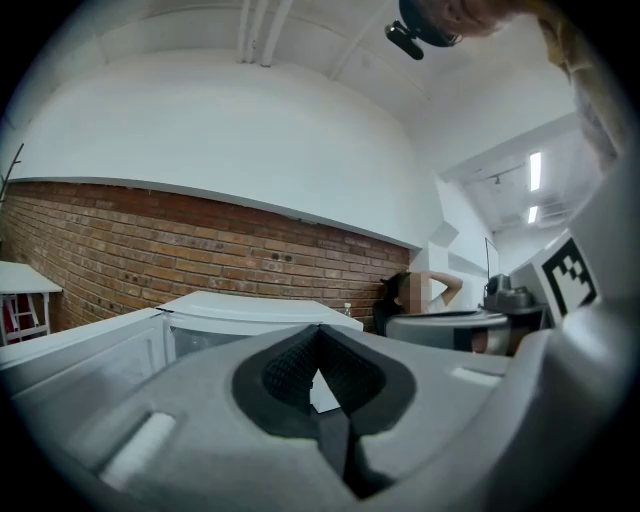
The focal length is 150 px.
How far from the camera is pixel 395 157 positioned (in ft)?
3.77

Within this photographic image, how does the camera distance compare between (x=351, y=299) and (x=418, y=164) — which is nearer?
(x=351, y=299)

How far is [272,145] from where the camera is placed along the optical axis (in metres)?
0.68

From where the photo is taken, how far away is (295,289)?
785 mm

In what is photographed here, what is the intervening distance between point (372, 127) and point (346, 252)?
1191 millimetres

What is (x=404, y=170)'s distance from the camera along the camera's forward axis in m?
1.18

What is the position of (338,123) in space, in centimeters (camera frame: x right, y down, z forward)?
(13.6, -97.4, 90.7)

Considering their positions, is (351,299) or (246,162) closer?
(246,162)

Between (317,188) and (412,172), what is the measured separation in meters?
1.14

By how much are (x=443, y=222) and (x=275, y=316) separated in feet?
4.65

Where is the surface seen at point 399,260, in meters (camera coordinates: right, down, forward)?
(0.656, 0.050, 1.163)

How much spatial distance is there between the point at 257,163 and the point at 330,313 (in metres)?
0.74

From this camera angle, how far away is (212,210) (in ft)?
2.12

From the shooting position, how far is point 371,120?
1.11 meters

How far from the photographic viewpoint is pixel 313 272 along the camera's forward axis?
0.84 m

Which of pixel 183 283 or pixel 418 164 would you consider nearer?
pixel 183 283

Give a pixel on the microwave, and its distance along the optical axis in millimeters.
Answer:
[251, 305], 369 millimeters

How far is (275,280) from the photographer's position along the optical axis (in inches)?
29.44
